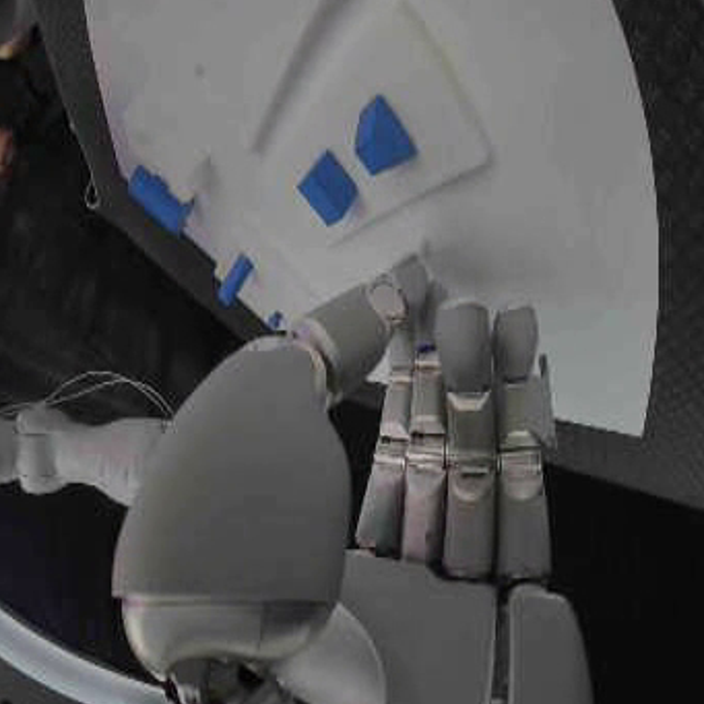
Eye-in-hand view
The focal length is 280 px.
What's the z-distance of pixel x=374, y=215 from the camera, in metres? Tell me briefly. The camera sees pixel x=374, y=215 at a depth of 0.132 m.
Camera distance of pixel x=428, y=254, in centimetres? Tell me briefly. The distance from the camera to pixel x=428, y=254 is 14.2 cm.
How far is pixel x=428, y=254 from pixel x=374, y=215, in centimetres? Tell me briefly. Straight-line distance, pixel x=428, y=254 to pixel x=374, y=215: 3.3 cm.
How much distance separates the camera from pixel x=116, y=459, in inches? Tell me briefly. The distance from the camera to pixel x=116, y=459 is 12.1 in.
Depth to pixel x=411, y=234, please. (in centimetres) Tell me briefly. Pixel x=411, y=234 lies at roughly 13.8 cm from the camera.
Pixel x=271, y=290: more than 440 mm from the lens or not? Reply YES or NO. NO
